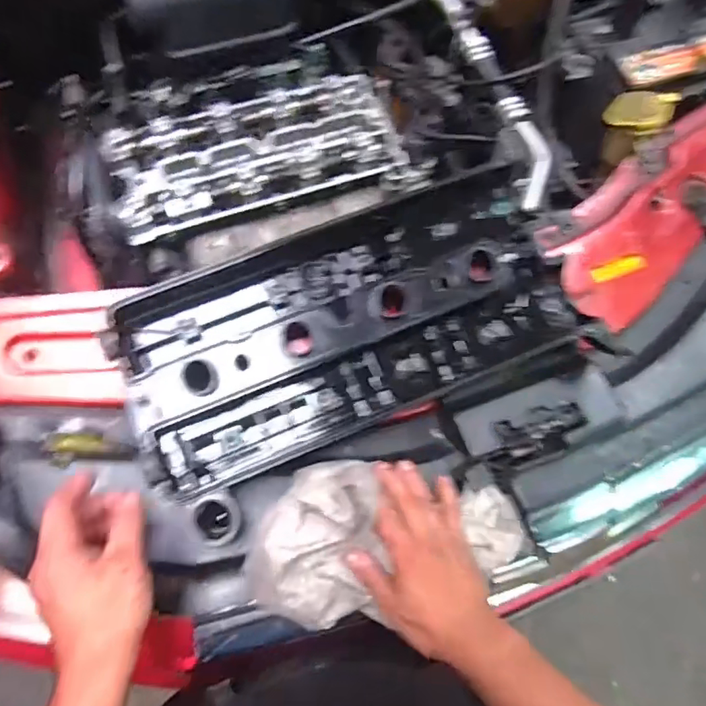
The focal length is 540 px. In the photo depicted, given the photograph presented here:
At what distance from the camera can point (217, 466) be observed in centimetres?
48.7

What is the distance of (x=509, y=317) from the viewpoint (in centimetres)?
55.0

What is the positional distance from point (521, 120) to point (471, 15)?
7.07 inches

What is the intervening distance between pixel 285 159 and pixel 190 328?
40.7 cm

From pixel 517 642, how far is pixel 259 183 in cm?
67.0

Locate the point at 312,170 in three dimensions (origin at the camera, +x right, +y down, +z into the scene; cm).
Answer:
(-6.5, -28.1, 81.9)

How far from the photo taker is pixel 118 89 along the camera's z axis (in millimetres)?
793

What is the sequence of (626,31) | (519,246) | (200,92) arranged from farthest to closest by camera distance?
(200,92), (626,31), (519,246)

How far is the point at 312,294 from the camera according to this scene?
55.7 centimetres

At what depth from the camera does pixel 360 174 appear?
818 mm

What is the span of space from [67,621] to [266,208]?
62.4cm

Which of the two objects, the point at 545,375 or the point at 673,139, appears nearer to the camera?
the point at 545,375

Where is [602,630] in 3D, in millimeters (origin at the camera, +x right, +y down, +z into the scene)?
(668, 746, 1483)

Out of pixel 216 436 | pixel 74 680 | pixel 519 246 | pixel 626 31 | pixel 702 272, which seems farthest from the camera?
pixel 626 31

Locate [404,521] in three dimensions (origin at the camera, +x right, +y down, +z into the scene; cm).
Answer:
(4.5, 15.2, 48.8)

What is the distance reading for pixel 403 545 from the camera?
18.82 inches

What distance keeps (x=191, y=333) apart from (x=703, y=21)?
859 millimetres

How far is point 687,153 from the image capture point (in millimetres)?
696

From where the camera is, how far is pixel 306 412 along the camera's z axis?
1.676 ft

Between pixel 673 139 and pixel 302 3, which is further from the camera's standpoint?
pixel 302 3

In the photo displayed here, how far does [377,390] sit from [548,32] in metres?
0.619

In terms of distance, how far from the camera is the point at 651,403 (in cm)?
59.8
